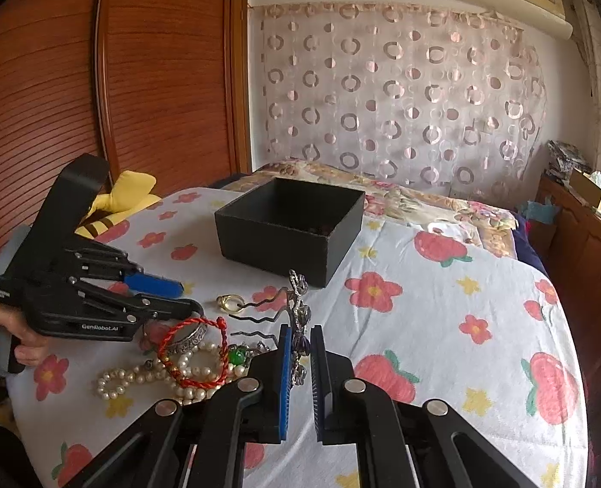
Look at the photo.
Question: Seen from the camera, which is farther off, the spot at column 411, row 394 or the spot at column 412, row 198?
Answer: spot at column 412, row 198

Question: How far off is the spot at column 466, row 456 from whoever took this picture in centimeters? Just the number.
Answer: 4.3

Question: Guess how far the spot at column 351, row 166 is from the lens. Use centimeters. Just the number.
Answer: 207.2

Question: Quick check: how far is the spot at column 412, row 198 from the spot at column 463, row 84 in centimeters? Just the number.
Answer: 113.8

Question: Compute the depth of the spot at column 286, row 246 in camera coordinates. Use centimeters. Just the number.
Answer: 24.1

Question: How far does the camera sit from the spot at column 463, row 84 in centimeters? Just the number.
Answer: 136.6

